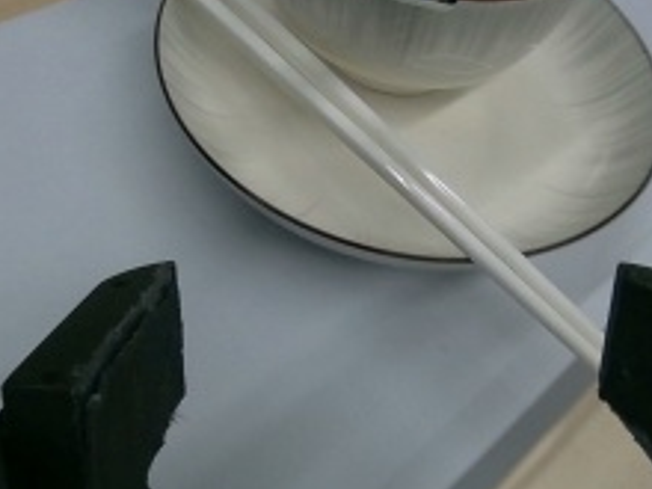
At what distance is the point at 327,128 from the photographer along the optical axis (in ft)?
0.76

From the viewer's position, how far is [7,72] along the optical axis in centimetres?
23.9

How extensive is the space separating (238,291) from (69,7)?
0.15 meters

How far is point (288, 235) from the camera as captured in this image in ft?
0.71

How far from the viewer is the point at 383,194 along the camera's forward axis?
22.4 centimetres

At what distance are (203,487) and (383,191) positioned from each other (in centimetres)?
11.3

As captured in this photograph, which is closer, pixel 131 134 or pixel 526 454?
pixel 526 454

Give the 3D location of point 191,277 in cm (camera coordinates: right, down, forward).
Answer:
(-4.2, 1.0, 20.3)

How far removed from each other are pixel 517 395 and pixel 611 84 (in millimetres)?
131

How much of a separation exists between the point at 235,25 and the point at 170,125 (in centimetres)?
4.3

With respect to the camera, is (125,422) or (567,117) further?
(567,117)

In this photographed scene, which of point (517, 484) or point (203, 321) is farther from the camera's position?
point (203, 321)

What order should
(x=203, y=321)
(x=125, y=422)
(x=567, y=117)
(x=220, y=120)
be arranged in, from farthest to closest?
(x=567, y=117)
(x=220, y=120)
(x=203, y=321)
(x=125, y=422)

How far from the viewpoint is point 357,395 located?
18.8 centimetres

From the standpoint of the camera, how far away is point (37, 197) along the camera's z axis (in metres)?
0.21

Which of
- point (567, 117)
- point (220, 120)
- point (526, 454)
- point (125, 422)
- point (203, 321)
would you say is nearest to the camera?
point (125, 422)

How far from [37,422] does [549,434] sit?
14.8 cm

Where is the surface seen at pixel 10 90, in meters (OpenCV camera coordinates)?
(-0.114, -0.056, 0.235)

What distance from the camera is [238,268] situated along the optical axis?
20.7 centimetres

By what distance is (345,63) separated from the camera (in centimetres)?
21.3

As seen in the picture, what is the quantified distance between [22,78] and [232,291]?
0.387 feet

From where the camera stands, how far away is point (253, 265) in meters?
0.21

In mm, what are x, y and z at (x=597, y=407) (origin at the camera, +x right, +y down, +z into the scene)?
(82, 49, 191)
